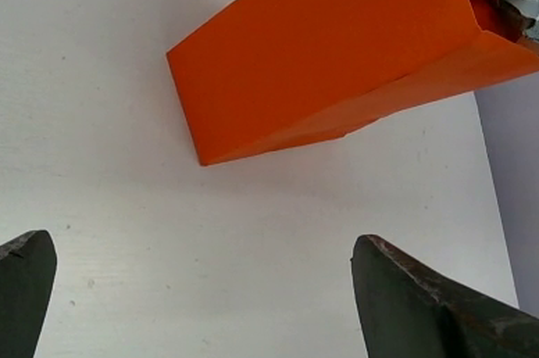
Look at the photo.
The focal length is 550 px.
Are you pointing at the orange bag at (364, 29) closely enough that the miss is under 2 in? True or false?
False.
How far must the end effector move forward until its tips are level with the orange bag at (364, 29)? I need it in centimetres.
21
